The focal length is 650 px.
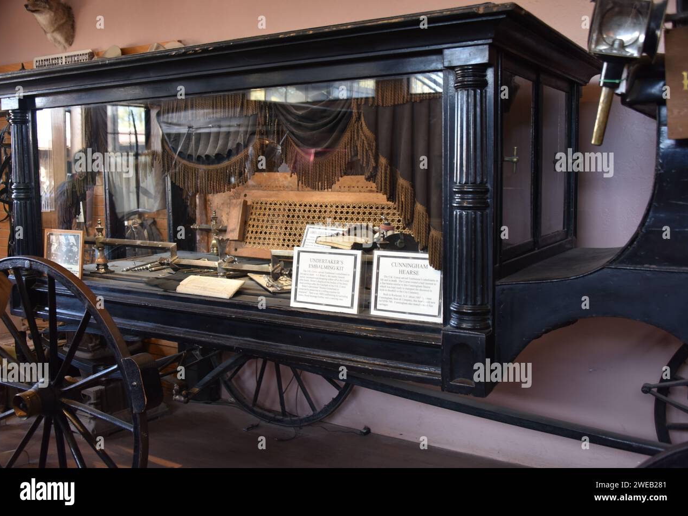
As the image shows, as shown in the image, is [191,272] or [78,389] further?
[191,272]

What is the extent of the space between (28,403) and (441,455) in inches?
77.4

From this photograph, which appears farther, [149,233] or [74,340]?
[149,233]

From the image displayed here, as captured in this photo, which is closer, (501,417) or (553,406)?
(501,417)

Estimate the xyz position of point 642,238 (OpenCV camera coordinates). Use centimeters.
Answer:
(78, -5, 170)

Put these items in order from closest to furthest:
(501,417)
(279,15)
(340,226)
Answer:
1. (501,417)
2. (340,226)
3. (279,15)

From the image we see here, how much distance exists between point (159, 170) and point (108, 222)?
1.16 ft

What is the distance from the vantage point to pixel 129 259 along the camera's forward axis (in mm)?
3083

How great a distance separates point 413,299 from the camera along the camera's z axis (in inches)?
81.2

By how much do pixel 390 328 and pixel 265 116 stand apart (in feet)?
3.19

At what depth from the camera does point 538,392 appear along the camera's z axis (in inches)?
119

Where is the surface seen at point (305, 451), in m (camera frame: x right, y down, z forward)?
(-0.20, 1.01, 3.39)

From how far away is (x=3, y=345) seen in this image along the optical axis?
12.7ft

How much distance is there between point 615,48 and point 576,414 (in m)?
1.86

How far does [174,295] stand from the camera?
99.4 inches

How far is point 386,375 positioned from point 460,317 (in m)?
0.32

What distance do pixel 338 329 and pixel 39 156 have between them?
1750 mm

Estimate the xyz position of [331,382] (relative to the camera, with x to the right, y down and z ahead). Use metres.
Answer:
(-0.07, 0.69, 3.60)

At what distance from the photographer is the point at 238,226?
10.6ft

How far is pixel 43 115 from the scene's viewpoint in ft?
9.49

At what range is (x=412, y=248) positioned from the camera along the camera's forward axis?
83.7 inches

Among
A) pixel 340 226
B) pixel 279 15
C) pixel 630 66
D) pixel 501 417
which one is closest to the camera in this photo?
pixel 630 66

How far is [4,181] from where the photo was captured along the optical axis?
4240mm
